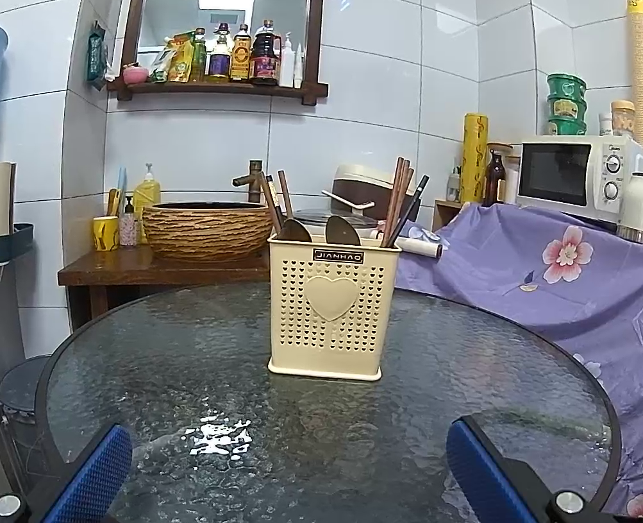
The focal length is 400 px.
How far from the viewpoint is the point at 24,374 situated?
77.1cm

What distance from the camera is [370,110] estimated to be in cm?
144.2

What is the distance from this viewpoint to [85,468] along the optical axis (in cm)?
7.5

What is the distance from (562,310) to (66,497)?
96.1cm

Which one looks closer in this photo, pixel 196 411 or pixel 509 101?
pixel 196 411

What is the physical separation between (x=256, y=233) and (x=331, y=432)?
76.8 cm

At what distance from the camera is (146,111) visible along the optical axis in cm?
123.5

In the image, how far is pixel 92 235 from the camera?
112.3cm

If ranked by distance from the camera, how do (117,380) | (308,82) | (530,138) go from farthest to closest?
(308,82) > (530,138) > (117,380)

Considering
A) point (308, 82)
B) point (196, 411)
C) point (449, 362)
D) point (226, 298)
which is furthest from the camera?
point (308, 82)

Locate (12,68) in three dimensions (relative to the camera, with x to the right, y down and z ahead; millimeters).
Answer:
(-824, -573, 737)

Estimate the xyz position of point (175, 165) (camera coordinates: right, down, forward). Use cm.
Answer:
(-50.6, -35.2, 130.1)

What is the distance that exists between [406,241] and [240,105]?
77.3cm

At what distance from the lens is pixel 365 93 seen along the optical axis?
142.2 centimetres

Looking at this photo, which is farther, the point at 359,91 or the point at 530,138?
the point at 359,91

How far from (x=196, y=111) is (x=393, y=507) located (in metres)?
1.36

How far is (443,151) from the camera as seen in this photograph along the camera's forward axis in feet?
5.07

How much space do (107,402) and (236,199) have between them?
110.1 centimetres

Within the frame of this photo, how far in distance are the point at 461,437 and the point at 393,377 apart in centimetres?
37.9

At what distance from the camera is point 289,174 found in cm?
141.6

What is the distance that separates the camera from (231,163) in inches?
53.22

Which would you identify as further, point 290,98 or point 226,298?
point 290,98

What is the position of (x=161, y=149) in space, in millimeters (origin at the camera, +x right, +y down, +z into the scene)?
(-554, -411, 1275)
